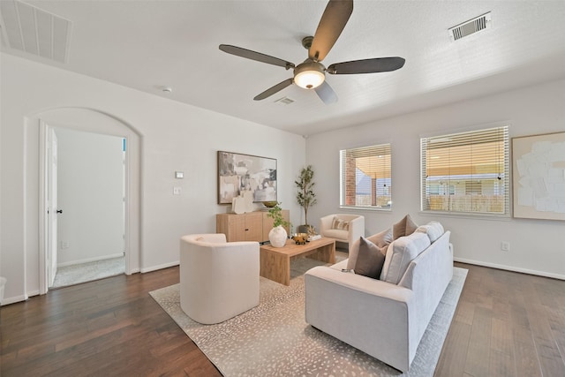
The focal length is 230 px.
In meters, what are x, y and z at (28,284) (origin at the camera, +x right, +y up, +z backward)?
(-2.99, -1.13, -2.71)

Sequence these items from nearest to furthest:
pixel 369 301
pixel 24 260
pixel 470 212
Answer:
pixel 369 301 → pixel 24 260 → pixel 470 212

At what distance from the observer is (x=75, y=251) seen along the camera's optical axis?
3.95 metres

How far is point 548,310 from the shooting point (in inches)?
93.3

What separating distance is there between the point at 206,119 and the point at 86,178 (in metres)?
2.34

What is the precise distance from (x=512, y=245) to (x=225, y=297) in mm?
4279

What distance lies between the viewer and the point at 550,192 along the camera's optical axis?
126 inches

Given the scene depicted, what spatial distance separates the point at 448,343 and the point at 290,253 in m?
1.71

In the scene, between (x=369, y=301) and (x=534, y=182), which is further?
(x=534, y=182)

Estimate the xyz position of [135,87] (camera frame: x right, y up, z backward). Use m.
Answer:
(-2.14, 1.47, -3.35)

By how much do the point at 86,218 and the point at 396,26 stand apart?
5.34 meters

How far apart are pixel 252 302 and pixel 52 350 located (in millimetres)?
1609

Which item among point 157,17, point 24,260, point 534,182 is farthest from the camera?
point 534,182

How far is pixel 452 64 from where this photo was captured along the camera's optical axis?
107 inches

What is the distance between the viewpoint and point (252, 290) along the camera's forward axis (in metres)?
2.38

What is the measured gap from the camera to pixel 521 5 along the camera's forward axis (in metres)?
1.86

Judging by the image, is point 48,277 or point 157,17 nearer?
point 157,17

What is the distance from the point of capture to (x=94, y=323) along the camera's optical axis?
2.17 m

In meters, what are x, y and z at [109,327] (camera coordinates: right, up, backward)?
(-1.58, -1.27, -2.10)

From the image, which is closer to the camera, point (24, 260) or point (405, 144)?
point (24, 260)

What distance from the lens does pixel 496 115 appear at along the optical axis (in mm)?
3643

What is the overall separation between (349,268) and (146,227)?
3.09 m

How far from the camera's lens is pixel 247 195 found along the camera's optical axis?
15.4 feet
